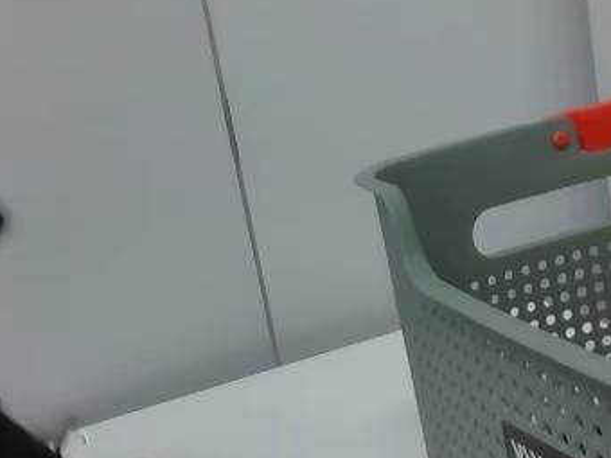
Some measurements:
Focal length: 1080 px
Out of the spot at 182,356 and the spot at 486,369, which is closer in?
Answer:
The spot at 486,369
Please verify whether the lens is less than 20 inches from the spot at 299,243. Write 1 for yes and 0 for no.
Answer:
0
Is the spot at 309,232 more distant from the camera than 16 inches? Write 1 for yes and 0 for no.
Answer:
1
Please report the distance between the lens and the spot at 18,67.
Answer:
31.1 inches
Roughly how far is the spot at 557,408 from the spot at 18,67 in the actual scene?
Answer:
21.2 inches
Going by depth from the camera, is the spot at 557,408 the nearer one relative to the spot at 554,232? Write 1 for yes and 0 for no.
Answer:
1
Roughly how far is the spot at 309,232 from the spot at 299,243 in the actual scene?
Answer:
0.5 inches
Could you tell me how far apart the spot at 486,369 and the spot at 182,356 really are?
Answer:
19.1 inches
